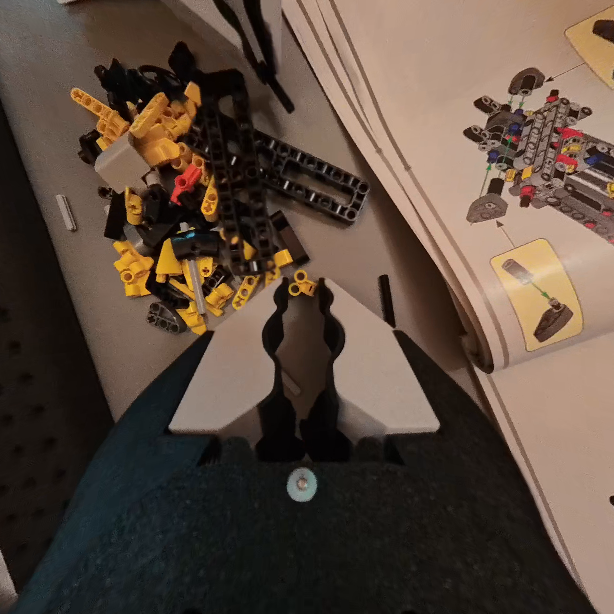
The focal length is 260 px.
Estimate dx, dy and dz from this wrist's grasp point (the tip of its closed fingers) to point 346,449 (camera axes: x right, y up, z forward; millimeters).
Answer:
(25, -101, 4)

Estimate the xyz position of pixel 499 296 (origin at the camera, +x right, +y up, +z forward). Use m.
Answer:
(0.085, 0.005, 0.113)

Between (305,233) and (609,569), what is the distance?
0.843 ft

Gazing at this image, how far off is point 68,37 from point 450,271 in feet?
0.882

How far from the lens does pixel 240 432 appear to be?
0.214 ft

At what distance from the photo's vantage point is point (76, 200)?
0.558ft

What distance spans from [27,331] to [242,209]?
0.154 metres

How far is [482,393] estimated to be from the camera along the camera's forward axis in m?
0.150

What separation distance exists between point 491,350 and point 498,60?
14.7cm

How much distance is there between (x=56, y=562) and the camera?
0.043 m

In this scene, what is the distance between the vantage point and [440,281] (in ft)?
0.485

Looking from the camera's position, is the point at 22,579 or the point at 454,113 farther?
the point at 22,579

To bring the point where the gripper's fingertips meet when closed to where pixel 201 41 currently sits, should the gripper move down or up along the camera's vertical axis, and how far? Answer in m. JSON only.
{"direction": "up", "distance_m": 0.142}

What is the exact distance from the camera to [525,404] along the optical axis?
14.4 cm

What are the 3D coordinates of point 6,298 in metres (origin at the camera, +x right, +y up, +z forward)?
(-0.185, 0.005, 0.159)

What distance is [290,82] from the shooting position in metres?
0.149

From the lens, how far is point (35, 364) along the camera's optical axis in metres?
0.161

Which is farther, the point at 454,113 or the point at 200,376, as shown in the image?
the point at 454,113

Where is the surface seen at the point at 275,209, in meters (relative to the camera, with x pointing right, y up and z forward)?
(-0.019, 0.059, 0.155)

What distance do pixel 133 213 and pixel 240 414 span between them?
13.7 cm

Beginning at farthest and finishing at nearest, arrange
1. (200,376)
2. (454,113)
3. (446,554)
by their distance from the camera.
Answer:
(454,113) → (200,376) → (446,554)

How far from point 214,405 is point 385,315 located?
4.35 inches

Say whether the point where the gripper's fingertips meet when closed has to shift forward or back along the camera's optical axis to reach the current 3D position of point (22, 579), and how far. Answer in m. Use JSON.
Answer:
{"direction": "forward", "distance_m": 0.021}

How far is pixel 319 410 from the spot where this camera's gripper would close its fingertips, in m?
0.081

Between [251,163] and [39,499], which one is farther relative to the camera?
[39,499]

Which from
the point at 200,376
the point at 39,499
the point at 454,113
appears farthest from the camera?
the point at 39,499

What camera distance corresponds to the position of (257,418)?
68 mm
